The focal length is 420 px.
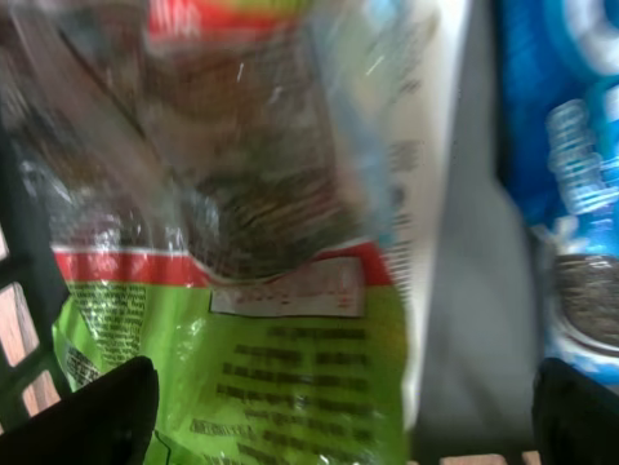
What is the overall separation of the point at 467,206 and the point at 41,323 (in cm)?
15.9

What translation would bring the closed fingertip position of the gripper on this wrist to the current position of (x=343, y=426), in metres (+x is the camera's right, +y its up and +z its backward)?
(0.001, -0.006, 0.010)

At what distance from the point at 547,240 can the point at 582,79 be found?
0.049m

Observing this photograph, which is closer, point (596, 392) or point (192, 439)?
point (596, 392)

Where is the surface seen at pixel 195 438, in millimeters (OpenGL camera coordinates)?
(-28, -50, -104)

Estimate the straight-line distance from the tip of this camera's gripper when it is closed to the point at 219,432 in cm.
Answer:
3.0

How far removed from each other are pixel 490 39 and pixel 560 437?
0.386 ft

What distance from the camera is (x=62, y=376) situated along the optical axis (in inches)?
6.37

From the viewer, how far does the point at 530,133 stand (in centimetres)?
11.9

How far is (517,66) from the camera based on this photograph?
0.378ft

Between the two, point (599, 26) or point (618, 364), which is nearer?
point (599, 26)

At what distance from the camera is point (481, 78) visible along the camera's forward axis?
5.40 inches

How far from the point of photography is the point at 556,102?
0.110m

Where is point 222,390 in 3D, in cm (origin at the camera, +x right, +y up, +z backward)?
(-2.0, -3.7, -9.9)

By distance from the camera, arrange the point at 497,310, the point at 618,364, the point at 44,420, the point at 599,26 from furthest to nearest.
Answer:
the point at 497,310 → the point at 618,364 → the point at 599,26 → the point at 44,420

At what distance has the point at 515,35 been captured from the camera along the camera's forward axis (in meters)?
0.113

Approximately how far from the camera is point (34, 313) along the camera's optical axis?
150 millimetres

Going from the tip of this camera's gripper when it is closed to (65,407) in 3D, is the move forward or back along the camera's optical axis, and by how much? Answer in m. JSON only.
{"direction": "back", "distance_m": 0.022}

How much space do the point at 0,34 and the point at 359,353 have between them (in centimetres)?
13.8

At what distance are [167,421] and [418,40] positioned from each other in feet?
0.399

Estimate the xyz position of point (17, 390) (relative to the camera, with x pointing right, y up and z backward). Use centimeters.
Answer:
(-9.5, -5.2, -14.3)

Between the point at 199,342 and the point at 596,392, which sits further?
the point at 199,342

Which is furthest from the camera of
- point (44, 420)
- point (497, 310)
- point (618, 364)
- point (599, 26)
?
point (497, 310)

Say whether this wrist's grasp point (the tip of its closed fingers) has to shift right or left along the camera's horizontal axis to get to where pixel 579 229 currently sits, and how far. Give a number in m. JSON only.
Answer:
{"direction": "right", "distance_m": 0.073}

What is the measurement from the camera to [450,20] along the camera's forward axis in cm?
11.3

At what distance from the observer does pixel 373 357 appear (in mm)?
83

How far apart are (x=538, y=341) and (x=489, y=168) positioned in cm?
8.2
